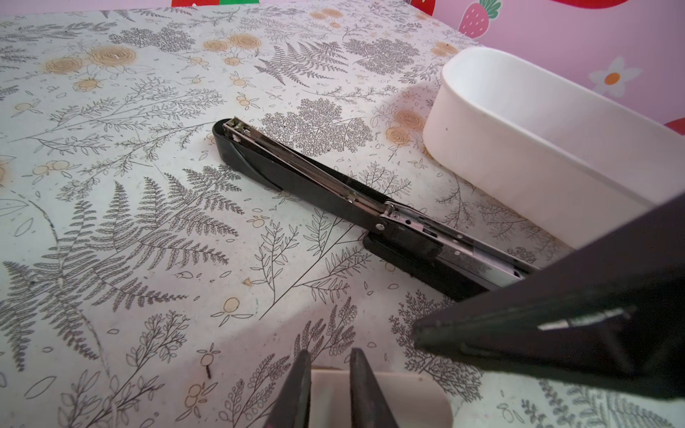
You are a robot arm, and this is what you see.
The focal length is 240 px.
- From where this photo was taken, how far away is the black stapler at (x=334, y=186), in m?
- 0.170 metres or so.
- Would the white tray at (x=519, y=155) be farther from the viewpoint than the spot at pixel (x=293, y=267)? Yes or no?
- yes
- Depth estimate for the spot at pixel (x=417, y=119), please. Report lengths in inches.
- 11.5 inches, roughly.
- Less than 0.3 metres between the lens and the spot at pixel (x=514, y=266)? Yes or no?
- yes
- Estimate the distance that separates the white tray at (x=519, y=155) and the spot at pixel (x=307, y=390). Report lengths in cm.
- Roughly 21.6 centimetres in a straight line.
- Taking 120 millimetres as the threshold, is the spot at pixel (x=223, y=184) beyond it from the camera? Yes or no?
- yes
